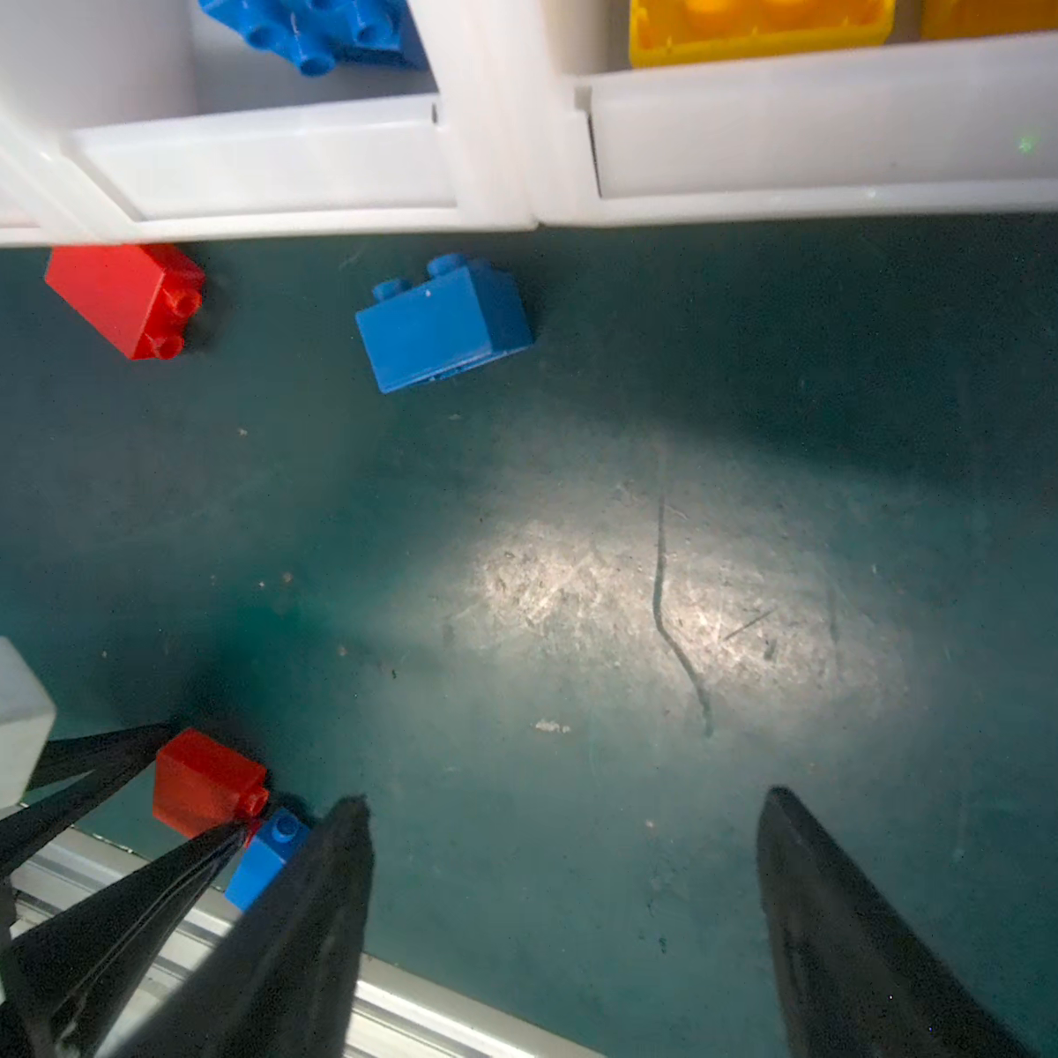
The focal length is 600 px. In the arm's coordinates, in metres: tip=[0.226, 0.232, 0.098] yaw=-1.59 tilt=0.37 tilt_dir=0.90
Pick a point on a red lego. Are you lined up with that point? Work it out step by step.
Red lego: pixel (132, 288)
Spot straight below the gripper: (628, 605)
Offset right in the image ≈ -0.153 m
Offset up in the image ≈ 0.086 m
Image right, in the arm's axes = (cos(yaw), sin(yaw)) = (cos(-1.59), sin(-1.59)) = (-0.019, -1.000)
Image up, in the arm's axes = (-sin(yaw), cos(yaw)) = (1.000, -0.019)
Move = offset right × image right + offset up × image up = -0.153 × (-0.019, -1.000) + 0.086 × (1.000, -0.019) = (0.089, 0.151) m
Target = tip + move = (0.226, 0.232) + (0.089, 0.151) = (0.315, 0.383) m
Length of the move = √(0.089² + 0.151²) = 0.175 m
Lined up (within 0.02 m)? 0.175 ≥ 0.02, so no
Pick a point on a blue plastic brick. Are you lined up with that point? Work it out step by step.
Blue plastic brick: pixel (444, 324)
Spot straight below the gripper: (628, 605)
Offset right in the image ≈ -0.040 m
Offset up in the image ≈ 0.075 m
Image right, in the arm's axes = (cos(yaw), sin(yaw)) = (cos(-1.59), sin(-1.59)) = (-0.019, -1.000)
Image up, in the arm's axes = (-sin(yaw), cos(yaw)) = (1.000, -0.019)
Move = offset right × image right + offset up × image up = -0.040 × (-0.019, -1.000) + 0.075 × (1.000, -0.019) = (0.076, 0.039) m
Target = tip + move = (0.226, 0.232) + (0.076, 0.039) = (0.302, 0.271) m
Length of the move = √(0.076² + 0.039²) = 0.085 m
Lined up (within 0.02 m)? 0.085 ≥ 0.02, so no
